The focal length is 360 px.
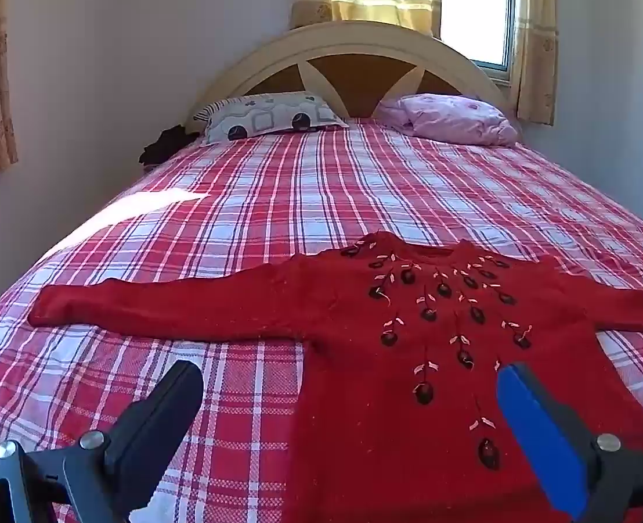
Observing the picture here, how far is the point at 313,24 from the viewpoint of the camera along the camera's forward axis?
1.54 m

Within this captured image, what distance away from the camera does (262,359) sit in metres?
0.36

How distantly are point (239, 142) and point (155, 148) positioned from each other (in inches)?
25.46

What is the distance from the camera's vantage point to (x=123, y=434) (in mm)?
69

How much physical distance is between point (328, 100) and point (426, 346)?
5.439ft

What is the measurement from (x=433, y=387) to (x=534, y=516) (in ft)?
0.52

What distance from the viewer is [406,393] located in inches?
12.13

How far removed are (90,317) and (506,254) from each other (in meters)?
0.64

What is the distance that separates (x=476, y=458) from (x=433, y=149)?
46.07 inches

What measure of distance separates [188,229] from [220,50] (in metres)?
1.48

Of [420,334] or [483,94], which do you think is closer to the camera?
[420,334]

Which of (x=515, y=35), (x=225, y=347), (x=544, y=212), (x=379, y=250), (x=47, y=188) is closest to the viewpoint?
(x=225, y=347)

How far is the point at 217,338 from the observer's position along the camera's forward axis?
380mm

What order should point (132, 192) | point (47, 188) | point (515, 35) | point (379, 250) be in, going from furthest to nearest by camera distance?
point (515, 35) → point (47, 188) → point (132, 192) → point (379, 250)

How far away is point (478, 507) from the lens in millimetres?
200

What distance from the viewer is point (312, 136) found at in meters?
1.35

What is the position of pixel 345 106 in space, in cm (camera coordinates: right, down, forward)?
(11.7, -81.2, 174.6)

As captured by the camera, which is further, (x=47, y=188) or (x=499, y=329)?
(x=47, y=188)

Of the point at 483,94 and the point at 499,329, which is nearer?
the point at 499,329

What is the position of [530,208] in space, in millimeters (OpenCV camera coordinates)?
(505, -130, 756)

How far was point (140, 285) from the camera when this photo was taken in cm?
45.8

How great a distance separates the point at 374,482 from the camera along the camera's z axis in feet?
0.76

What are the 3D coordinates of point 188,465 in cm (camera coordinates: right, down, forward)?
(-11.2, 16.6, 24.5)
